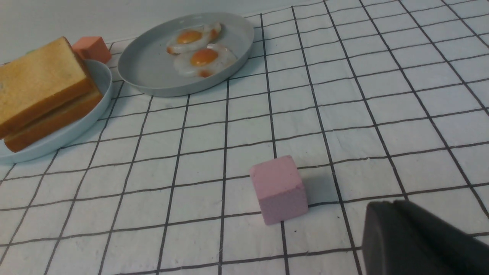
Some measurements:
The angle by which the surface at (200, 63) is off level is 12 deg.
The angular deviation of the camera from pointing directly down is 47 deg.
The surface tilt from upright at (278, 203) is 1 deg.
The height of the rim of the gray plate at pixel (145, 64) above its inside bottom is 1.5 cm.
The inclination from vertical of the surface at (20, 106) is 83 deg.
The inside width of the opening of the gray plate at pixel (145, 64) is 16.9 cm.
